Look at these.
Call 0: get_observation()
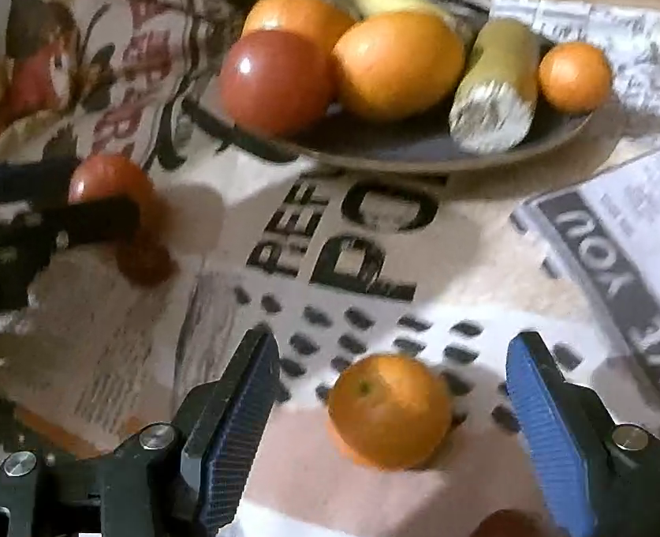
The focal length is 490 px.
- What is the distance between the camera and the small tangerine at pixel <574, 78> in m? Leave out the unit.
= 0.184
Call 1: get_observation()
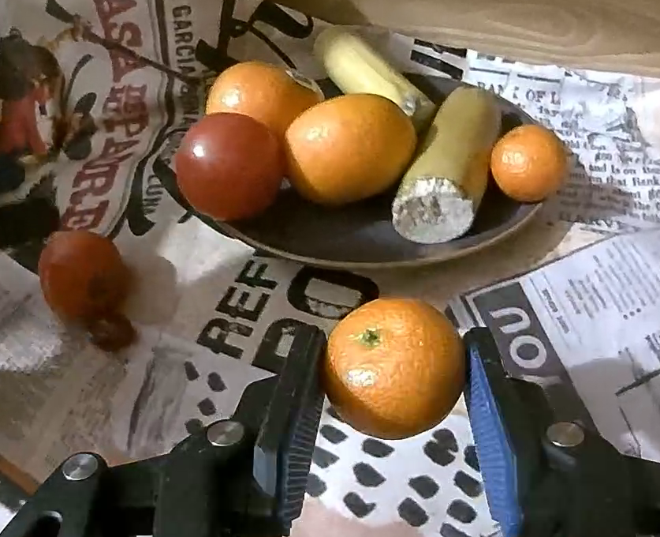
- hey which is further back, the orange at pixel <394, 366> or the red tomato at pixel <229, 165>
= red tomato
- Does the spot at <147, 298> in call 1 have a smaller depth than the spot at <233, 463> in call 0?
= No
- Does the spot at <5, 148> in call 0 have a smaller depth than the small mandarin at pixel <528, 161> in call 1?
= No
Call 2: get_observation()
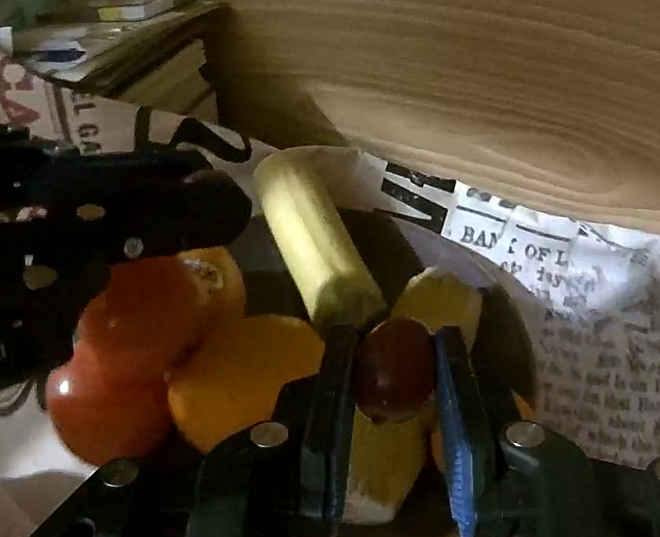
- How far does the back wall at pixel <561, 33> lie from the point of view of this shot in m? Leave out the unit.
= 0.179
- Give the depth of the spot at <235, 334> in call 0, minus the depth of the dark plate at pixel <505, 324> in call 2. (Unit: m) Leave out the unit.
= -0.027
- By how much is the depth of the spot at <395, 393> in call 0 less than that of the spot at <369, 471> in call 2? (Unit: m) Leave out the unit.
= 0.024
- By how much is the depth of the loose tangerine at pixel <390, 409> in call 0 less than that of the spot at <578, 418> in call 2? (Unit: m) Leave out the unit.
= 0.071
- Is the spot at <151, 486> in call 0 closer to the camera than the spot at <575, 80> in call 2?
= Yes
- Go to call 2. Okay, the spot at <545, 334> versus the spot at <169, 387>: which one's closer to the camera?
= spot at <169, 387>
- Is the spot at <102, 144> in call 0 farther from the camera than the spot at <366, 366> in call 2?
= Yes
